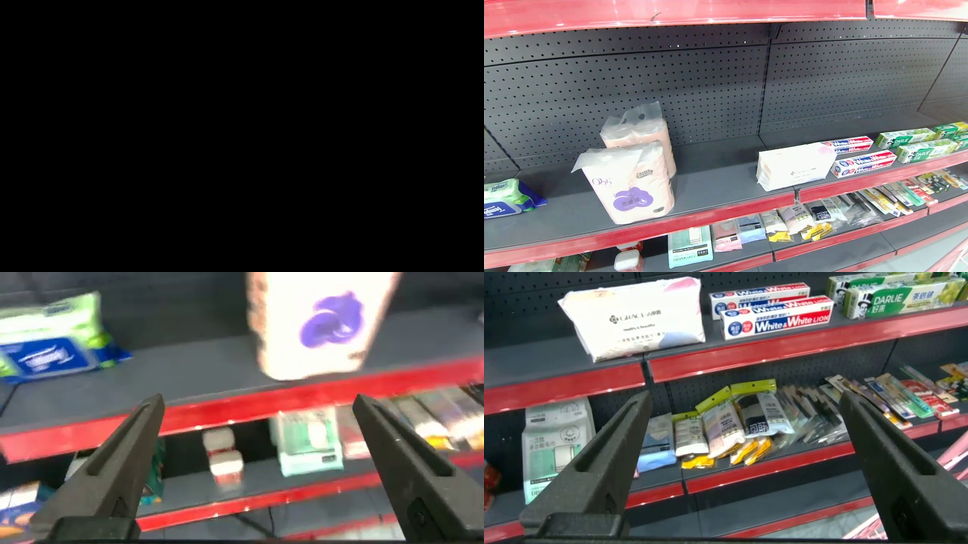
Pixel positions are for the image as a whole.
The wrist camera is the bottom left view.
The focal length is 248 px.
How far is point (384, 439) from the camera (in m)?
0.101
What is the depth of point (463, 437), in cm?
75.0
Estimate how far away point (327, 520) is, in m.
1.006
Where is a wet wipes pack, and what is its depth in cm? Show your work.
Pixel: (52, 336)
Opposite edges: (53, 303), (66, 374)
Size in the image = √((66 − 53)² + (374 − 303)²) = 72 px
Actual size ≈ 9.9 cm
Distance = focal length × actual size / size in the image = 248 × 9.9 / 72 = 34.1 cm
